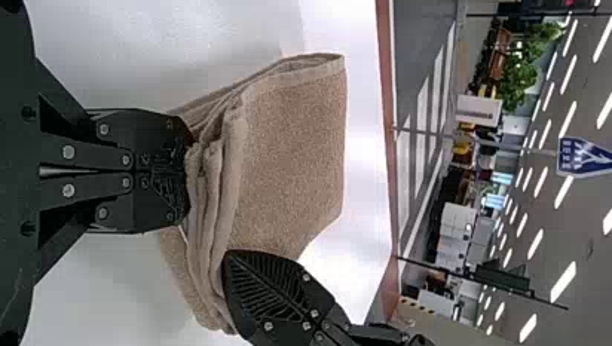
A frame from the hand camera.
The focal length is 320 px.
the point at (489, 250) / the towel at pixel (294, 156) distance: 9258 millimetres.
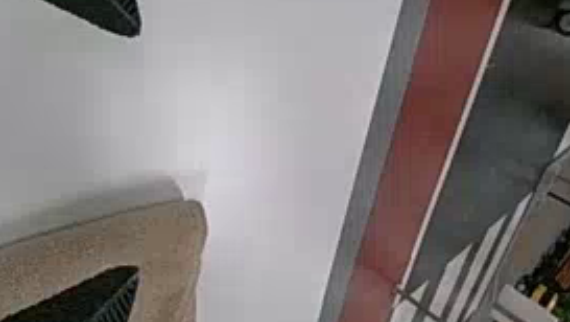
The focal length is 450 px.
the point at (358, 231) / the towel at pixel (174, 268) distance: 2306 millimetres.
